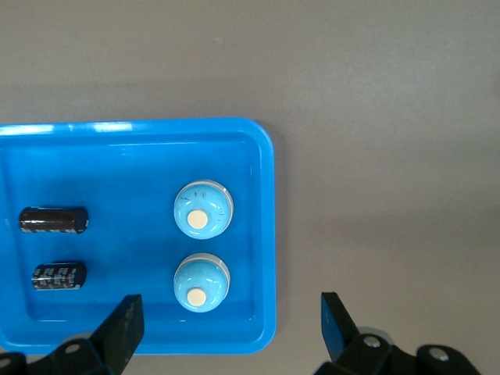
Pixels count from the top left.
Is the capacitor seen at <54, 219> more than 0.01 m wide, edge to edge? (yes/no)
yes
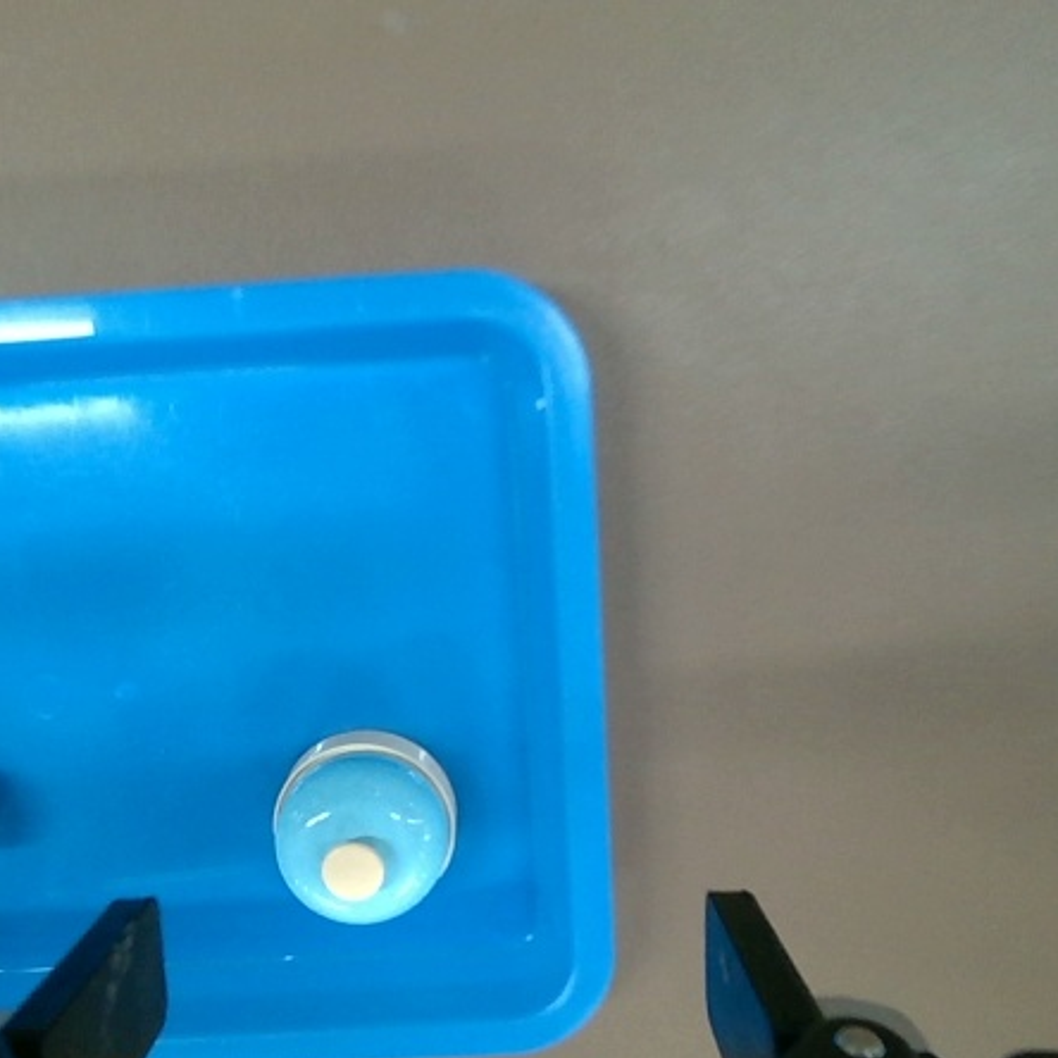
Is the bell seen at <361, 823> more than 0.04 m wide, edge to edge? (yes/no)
yes
